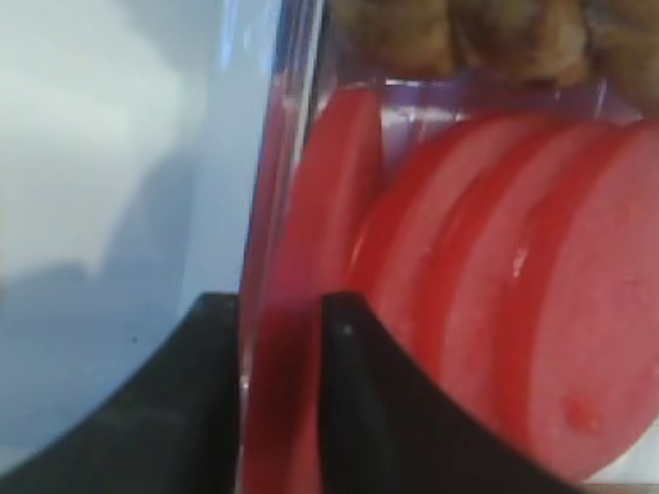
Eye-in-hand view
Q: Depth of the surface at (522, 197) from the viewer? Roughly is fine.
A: 152 millimetres
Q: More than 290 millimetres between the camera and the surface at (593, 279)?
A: no
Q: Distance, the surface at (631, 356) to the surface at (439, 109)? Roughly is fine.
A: 71 millimetres
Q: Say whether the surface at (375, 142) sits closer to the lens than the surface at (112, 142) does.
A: yes
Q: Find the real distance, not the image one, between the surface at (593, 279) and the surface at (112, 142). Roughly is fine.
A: 100 millimetres
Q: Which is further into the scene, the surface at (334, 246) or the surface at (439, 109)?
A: the surface at (439, 109)
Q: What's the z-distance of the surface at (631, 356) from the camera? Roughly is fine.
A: 188 millimetres
